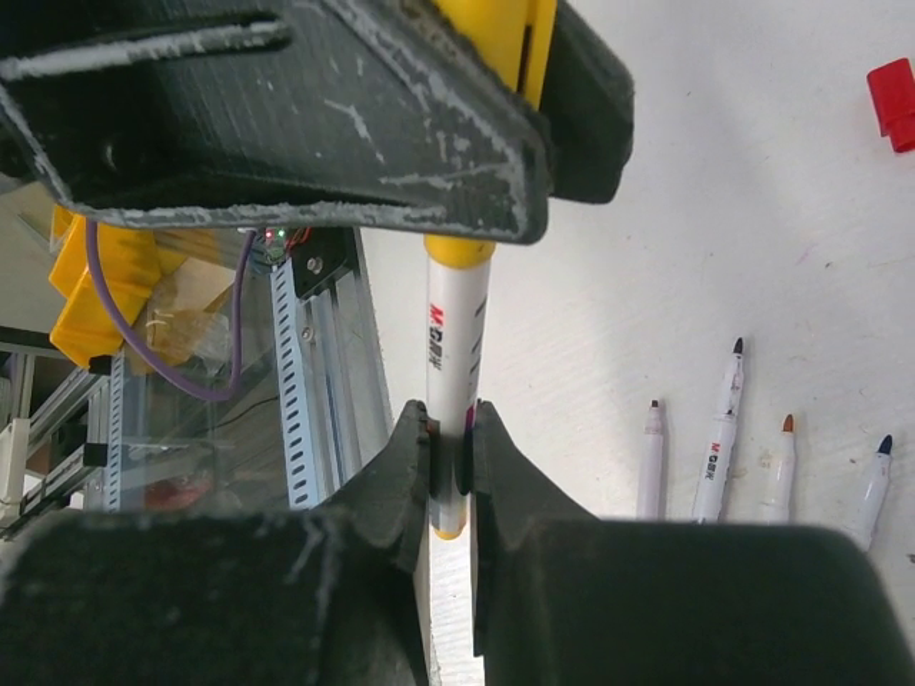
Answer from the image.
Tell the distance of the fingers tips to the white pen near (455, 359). The fingertips are 5.3 centimetres from the white pen near (455, 359).
